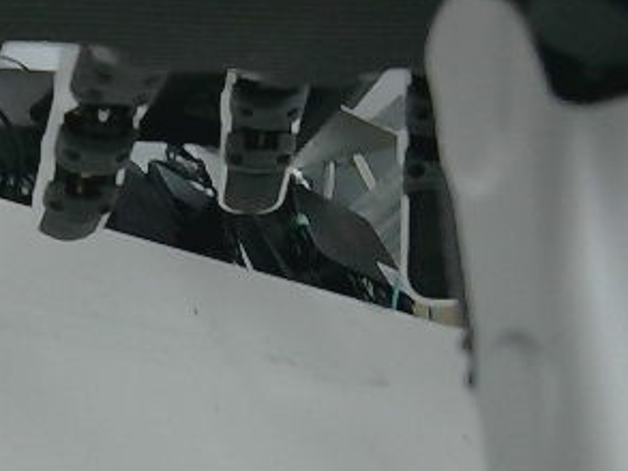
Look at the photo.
| the spot at (253, 315) distance to camera | 988 millimetres. |
| the spot at (260, 153) distance from lens | 263 millimetres. |
| camera proximity the spot at (609, 58) vs the spot at (354, 13) | The spot at (609, 58). |
| depth reading for the spot at (624, 41) | 87 millimetres. |
| distance from camera to the spot at (93, 352) | 706 millimetres. |
